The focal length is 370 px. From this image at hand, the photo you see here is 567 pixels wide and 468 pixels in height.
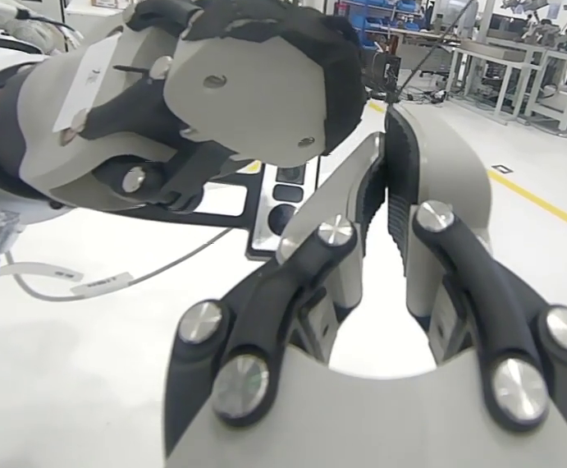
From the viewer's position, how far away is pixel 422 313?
0.095 meters

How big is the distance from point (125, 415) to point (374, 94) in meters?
3.718

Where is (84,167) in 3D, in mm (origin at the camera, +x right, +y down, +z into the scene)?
(-53, -21, 117)

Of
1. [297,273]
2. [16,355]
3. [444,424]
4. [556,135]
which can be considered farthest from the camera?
[556,135]

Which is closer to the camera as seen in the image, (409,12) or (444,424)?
(444,424)

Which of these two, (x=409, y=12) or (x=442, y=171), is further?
(x=409, y=12)

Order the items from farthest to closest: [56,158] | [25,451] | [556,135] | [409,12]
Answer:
[409,12]
[556,135]
[25,451]
[56,158]

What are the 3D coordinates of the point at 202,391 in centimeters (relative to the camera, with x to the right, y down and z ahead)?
(-1.1, 2.4, 7.5)

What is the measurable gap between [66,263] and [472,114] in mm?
3742

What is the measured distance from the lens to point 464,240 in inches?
2.99

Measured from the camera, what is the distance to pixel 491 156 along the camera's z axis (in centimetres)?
245.6

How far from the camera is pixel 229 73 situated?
0.296 feet

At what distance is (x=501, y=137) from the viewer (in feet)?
9.199

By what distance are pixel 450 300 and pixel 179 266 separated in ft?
1.428

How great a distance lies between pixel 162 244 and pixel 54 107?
1.304 ft

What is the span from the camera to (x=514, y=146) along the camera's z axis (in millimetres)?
2639

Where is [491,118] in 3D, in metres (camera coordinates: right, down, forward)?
(2.091, -1.115, 3.233)

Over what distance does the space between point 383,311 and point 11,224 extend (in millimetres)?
355

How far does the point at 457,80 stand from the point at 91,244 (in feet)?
14.654

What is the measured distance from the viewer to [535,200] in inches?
76.72

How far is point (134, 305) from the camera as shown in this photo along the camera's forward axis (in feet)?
1.457

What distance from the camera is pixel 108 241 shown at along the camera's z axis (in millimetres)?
517

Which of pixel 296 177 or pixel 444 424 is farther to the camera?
pixel 296 177
